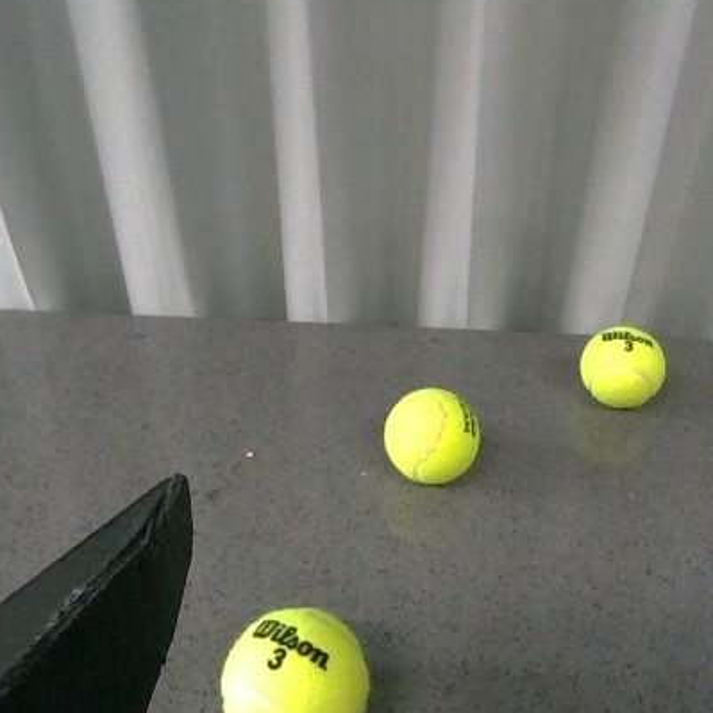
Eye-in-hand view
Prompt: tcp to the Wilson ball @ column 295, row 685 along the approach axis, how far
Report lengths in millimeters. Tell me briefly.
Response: 117 millimetres from the fingertips.

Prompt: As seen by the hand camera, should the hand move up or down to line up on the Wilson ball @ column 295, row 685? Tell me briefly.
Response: Nudge it down.

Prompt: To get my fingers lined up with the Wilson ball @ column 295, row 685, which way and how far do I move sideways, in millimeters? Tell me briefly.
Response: Probably 59 millimetres to the left.

